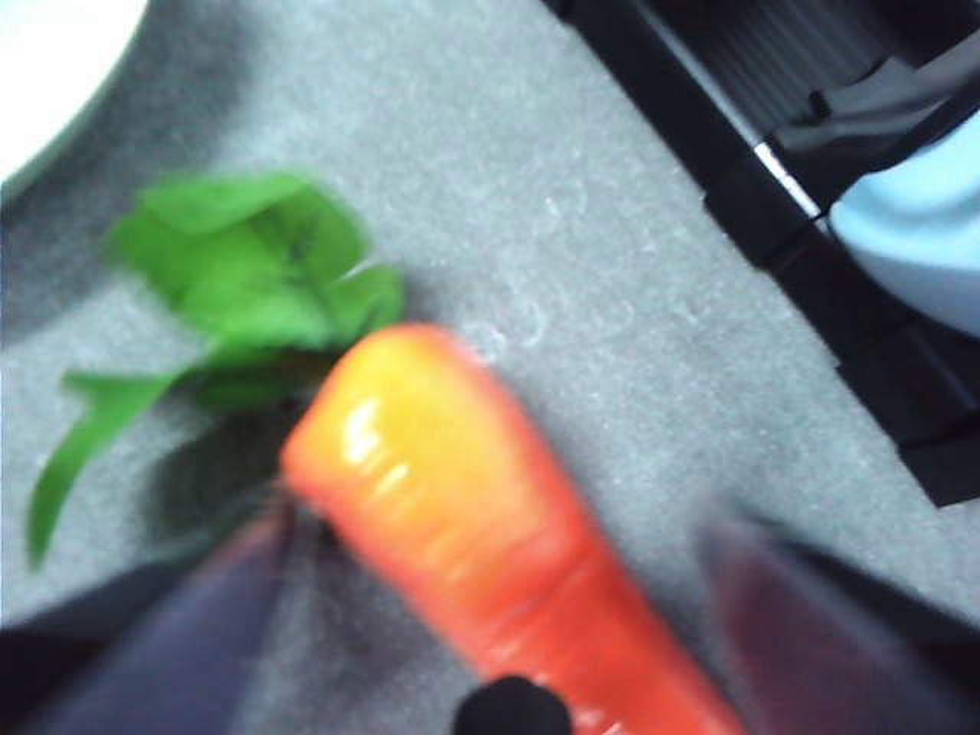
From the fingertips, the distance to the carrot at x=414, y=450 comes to 30 mm.
